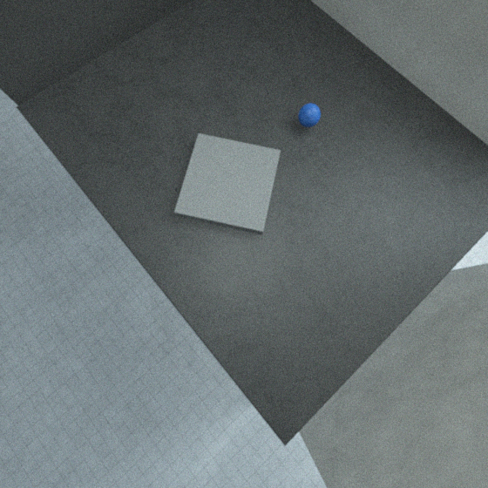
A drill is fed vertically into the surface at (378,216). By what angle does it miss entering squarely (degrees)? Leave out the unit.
0

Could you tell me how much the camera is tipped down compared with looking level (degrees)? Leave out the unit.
76

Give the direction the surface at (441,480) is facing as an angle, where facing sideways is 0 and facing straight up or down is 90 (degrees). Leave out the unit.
0

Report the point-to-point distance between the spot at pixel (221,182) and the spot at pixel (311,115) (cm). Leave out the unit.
20.1

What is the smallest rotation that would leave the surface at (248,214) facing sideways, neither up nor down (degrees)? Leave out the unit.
90

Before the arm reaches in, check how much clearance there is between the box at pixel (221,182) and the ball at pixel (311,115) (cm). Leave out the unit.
7.1

